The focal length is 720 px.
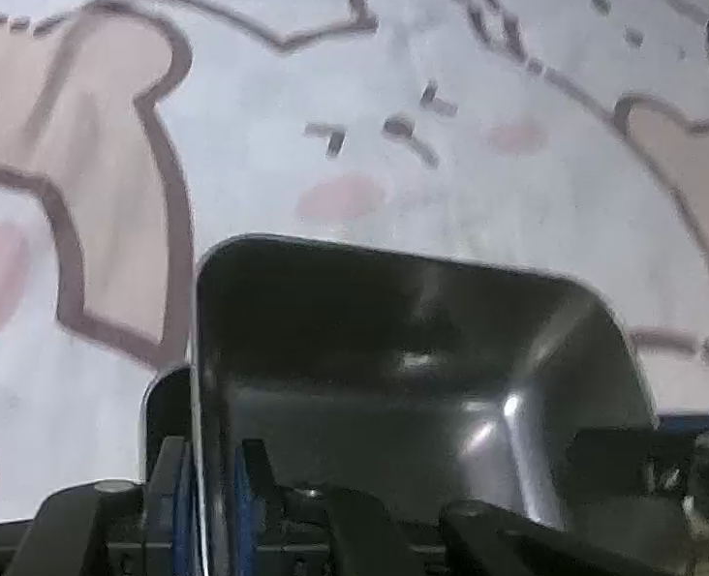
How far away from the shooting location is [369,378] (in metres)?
0.22

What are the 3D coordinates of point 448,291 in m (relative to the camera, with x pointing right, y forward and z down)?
(0.028, 0.212, 0.001)

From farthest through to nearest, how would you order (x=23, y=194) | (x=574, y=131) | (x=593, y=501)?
(x=574, y=131), (x=23, y=194), (x=593, y=501)

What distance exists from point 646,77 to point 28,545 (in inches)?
21.96

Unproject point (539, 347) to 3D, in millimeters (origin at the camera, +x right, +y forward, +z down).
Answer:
(60, 230, 19)

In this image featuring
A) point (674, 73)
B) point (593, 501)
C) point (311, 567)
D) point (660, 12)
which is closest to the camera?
point (311, 567)

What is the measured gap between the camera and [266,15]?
1.425 feet

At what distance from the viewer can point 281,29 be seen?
0.43m

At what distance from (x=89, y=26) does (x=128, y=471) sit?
27.3cm

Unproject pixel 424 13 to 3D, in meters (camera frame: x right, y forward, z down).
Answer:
(0.055, 0.483, -0.191)

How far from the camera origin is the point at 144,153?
0.34 metres

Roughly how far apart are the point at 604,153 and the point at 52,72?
1.116 ft

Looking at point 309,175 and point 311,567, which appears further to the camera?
point 309,175

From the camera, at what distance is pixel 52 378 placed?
266mm

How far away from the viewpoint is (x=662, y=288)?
1.283 feet

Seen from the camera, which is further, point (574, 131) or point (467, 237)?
point (574, 131)

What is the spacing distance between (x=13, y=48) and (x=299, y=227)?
19.9 centimetres

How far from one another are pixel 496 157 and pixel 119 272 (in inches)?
8.88

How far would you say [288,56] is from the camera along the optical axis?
1.362ft

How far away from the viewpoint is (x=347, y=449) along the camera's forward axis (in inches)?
8.27

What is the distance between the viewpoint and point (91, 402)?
0.27 metres

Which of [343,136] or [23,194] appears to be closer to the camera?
[23,194]
